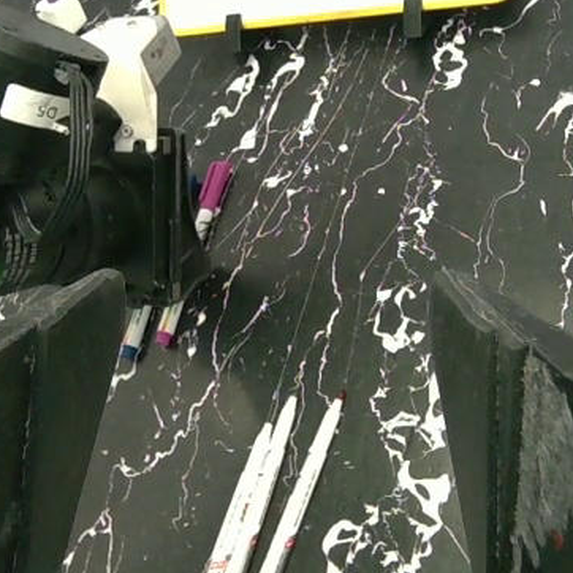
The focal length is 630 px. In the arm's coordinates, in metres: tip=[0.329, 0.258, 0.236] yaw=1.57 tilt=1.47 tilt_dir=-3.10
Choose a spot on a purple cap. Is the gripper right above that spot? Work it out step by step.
Purple cap: pixel (219, 174)
Spot straight below the gripper: (447, 458)
Error right in the image ≈ -0.135 m
Error up in the image ≈ 0.203 m
Image right, in the arm's axes = (cos(yaw), sin(yaw)) = (cos(1.57), sin(1.57)) = (0.001, 1.000)
Image up, in the arm's axes = (-sin(yaw), cos(yaw)) = (-1.000, 0.001)
Move = error right × image right + error up × image up = -0.135 × (0.001, 1.000) + 0.203 × (-1.000, 0.001) = (-0.203, -0.135) m
Goal = tip + move = (0.329, 0.258) + (-0.203, -0.135) = (0.126, 0.123) m
Length of the move = √((-0.203)² + (-0.135)²) = 0.244 m
Lined up (within 0.02 m)? 0.244 ≥ 0.02, so no
